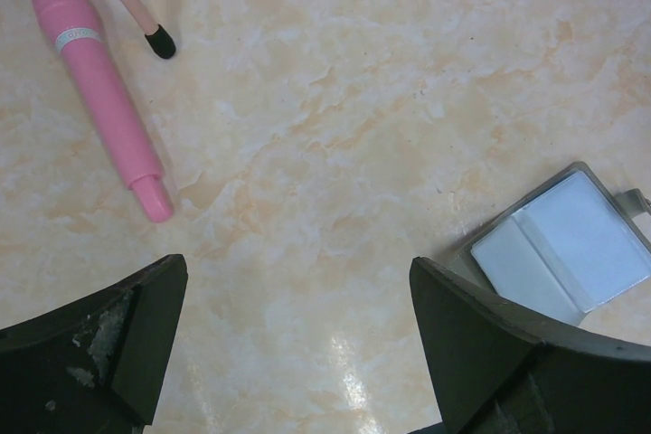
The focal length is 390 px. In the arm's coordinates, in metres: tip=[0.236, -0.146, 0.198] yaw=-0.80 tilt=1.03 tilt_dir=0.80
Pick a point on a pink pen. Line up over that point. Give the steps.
Pink pen: at (69, 18)
Spot straight below the gripper: (305, 274)
Error right in the image ≈ -0.198 m
Error up in the image ≈ 0.211 m
Image right, in the arm's axes = (cos(yaw), sin(yaw)) = (cos(-0.80), sin(-0.80)) = (0.697, -0.717)
Image up, in the arm's axes = (-sin(yaw), cos(yaw)) = (0.717, 0.697)
Move = error right × image right + error up × image up = -0.198 × (0.697, -0.717) + 0.211 × (0.717, 0.697) = (0.013, 0.289) m
Target = tip + move = (0.236, -0.146) + (0.013, 0.289) = (0.249, 0.143) m
Distance to move = √(0.013² + 0.289²) = 0.289 m
Already lined up (within 0.02 m)? 0.289 ≥ 0.02, so no
